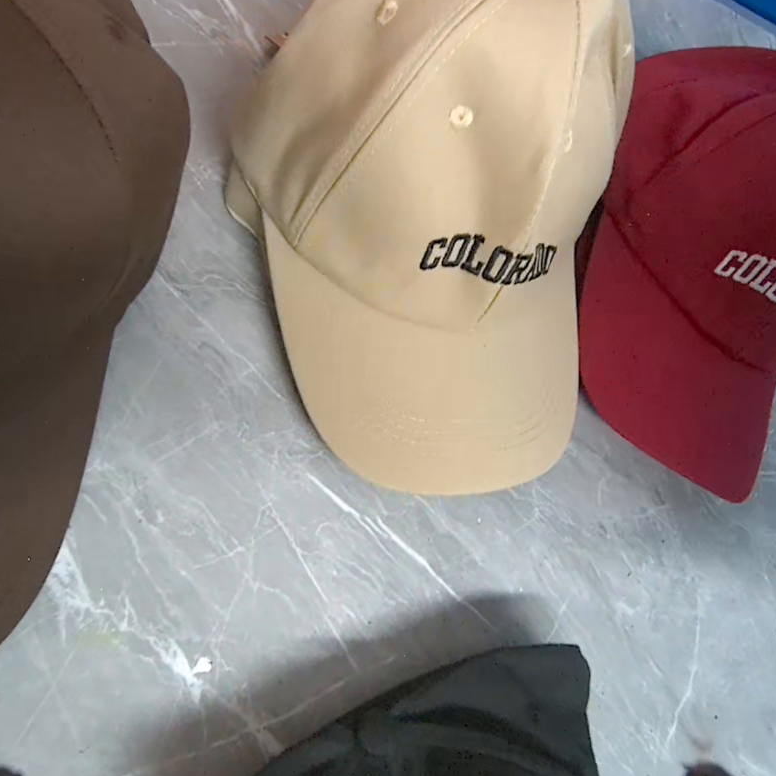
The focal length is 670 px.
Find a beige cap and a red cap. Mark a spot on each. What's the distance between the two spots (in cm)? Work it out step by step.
Beige cap: at (436, 107), depth ≈ 25.7 cm
Red cap: at (750, 224), depth ≈ 36.3 cm
Gap across the image ≈ 18.3 cm
Depth gap = 36.3 - 25.7 = 10.6 cm
Straight-line distance = √(gap across the image² + depth gap²) = √(18.3² + 10.6²) = 21.1 cm
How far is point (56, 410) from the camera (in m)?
0.257
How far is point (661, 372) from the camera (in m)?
0.383
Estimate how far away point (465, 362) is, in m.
0.332
